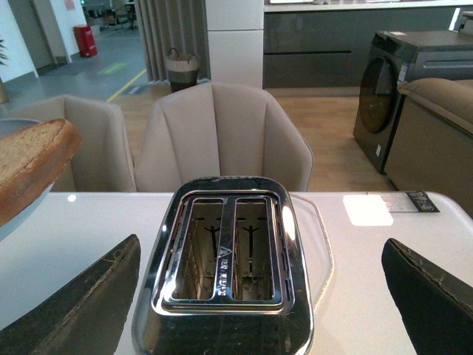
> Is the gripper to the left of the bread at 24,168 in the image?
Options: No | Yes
No
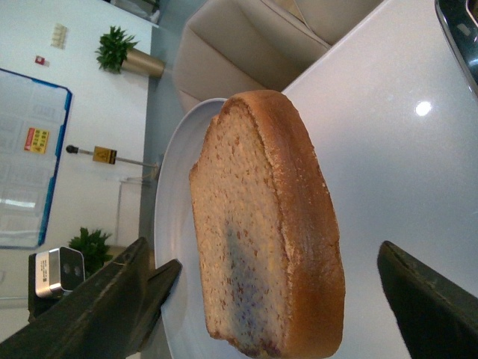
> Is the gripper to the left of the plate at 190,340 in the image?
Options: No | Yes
No
